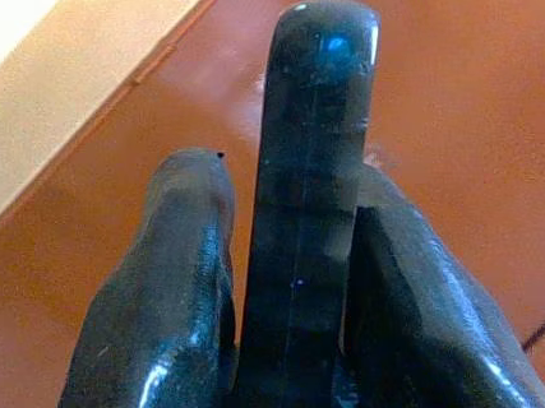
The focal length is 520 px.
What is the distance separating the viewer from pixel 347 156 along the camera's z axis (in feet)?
0.23

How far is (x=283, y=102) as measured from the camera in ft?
0.22

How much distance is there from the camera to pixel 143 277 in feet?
0.20

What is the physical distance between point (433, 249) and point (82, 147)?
3.337 feet

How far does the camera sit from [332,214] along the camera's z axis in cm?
6.9

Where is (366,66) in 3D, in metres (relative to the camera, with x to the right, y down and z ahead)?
(0.012, -0.018, 0.068)

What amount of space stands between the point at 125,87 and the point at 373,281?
1017 mm

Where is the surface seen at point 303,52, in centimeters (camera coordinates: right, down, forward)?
(0.4, -2.0, 6.7)

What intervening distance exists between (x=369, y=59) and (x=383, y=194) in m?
0.02

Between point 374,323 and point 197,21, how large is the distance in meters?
0.98

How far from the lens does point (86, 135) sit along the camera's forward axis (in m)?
1.02

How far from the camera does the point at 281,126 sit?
69mm

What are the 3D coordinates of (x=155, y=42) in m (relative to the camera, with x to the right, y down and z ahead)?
(-0.235, -0.325, 1.020)

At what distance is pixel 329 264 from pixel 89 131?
1.02 m

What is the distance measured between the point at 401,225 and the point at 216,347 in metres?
0.03

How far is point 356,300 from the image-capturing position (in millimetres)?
75

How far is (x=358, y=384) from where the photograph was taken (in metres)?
0.07

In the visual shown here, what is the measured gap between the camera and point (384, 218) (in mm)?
75
